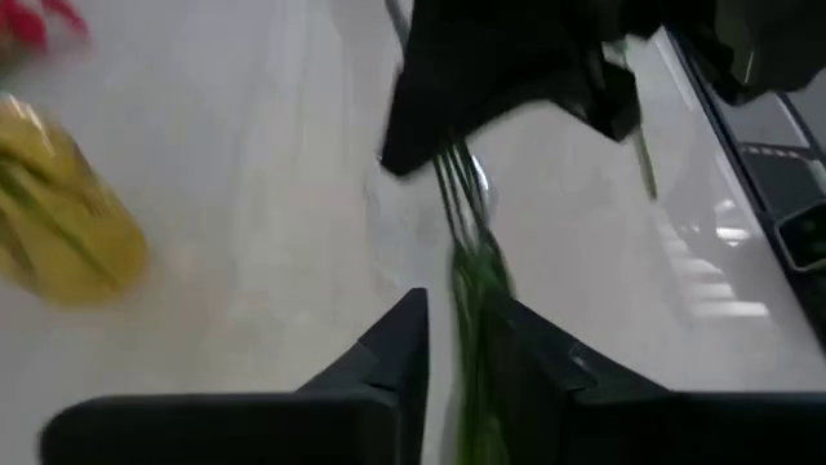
Prompt: In this image, is the yellow vase less than 40 centimeters from the tips of the fingers? (Y/N)
Response: Y

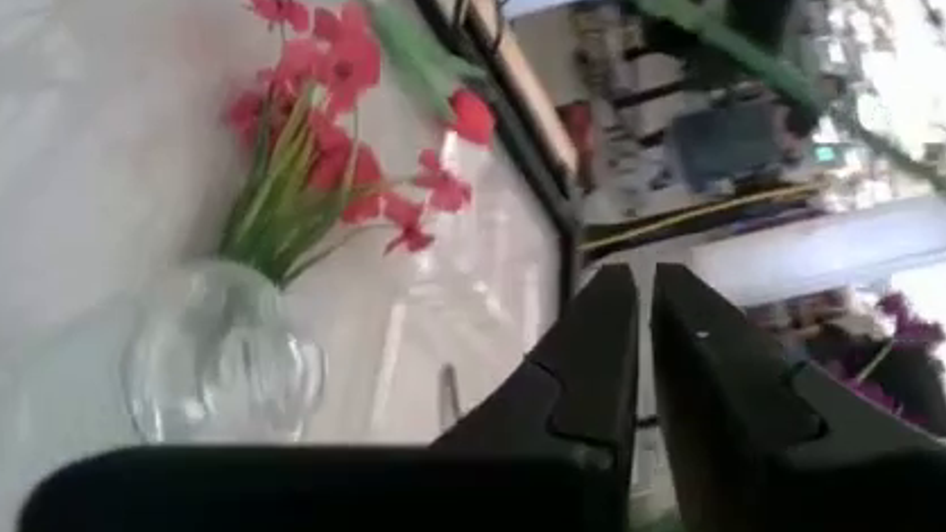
Prompt: In this image, is the red blossom located at column 446, row 189 less than 16 centimeters from the tips of the fingers? (Y/N)
Response: N

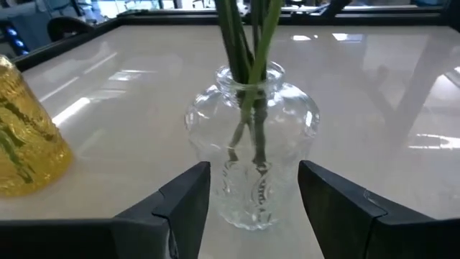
Prompt: In this image, is the yellow vase less than 40 centimeters from the tips of the fingers? (Y/N)
Response: Y

